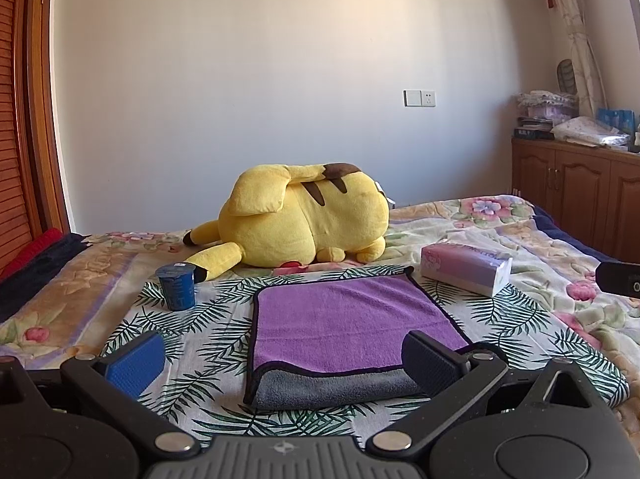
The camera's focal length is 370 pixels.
length the yellow plush toy please
(in cm) Answer in a sentence.
Answer: The span of the yellow plush toy along its longest direction is 37.4 cm.
Determine whether the yellow plush toy is narrower than 13 cm.
Answer: no
Can you tell whether the blue cup is broader than 3 cm?
Answer: yes
Judging from the image, how far is the blue cup near (x=176, y=287) from the purple towel near (x=347, y=322)? (in cm) Answer in a sentence.
Answer: A straight line from the blue cup to the purple towel would be 26.8 cm long.
Could you tell me how far apart the yellow plush toy near (x=302, y=223) and the leaf-print cloth near (x=204, y=332) really are? (in cm) Answer in a sentence.
Answer: The Euclidean distance from the yellow plush toy to the leaf-print cloth measures 34.9 cm.
Which of these two is further from the camera: the purple towel, the yellow plush toy? Answer in a sentence.
Answer: Comparing how far the purple towel and the yellow plush toy are from the camera, the farther is the yellow plush toy.
